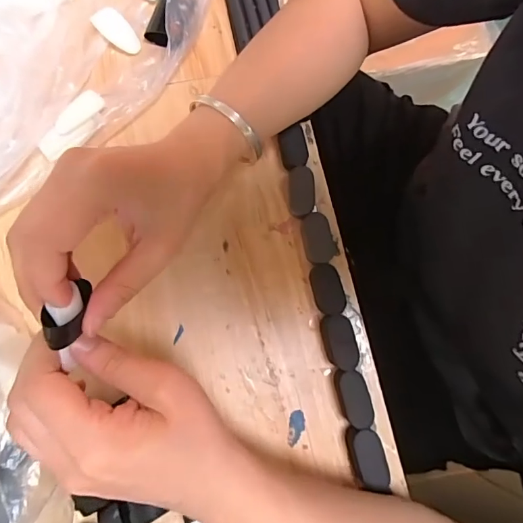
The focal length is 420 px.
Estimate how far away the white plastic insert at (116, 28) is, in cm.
35.8
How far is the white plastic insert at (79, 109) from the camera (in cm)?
33.5
